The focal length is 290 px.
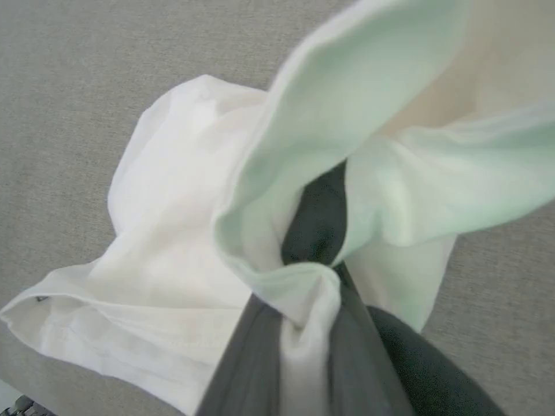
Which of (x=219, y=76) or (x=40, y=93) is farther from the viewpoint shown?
(x=40, y=93)

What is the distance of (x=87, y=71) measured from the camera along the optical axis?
0.810ft

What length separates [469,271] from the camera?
14.1 cm

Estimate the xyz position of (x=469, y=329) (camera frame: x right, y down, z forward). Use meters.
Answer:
(0.098, 0.063, 0.136)

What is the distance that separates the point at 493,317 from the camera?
0.134 metres

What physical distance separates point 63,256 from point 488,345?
273 mm

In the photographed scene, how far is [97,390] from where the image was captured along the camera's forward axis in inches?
7.57

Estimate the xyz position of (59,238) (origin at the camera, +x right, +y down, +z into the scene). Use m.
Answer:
(-0.156, 0.022, 0.216)

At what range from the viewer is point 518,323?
13.1 cm

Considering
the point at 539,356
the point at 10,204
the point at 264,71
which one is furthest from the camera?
the point at 10,204

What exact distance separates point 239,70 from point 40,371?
256 millimetres

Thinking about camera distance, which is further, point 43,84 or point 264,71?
point 43,84

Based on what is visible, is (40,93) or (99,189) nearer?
(99,189)

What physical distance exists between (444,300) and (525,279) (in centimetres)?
4.3

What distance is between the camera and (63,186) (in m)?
0.222

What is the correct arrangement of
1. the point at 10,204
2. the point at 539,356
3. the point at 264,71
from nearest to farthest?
1. the point at 539,356
2. the point at 264,71
3. the point at 10,204

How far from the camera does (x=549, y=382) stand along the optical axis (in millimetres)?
122

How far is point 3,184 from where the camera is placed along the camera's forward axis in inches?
9.62

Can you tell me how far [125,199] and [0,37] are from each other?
0.291 m

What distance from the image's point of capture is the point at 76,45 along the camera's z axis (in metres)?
0.262

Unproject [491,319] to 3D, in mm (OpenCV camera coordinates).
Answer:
(109, 57, 134)

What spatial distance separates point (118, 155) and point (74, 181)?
4.1 cm

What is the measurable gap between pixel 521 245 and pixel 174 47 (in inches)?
10.65
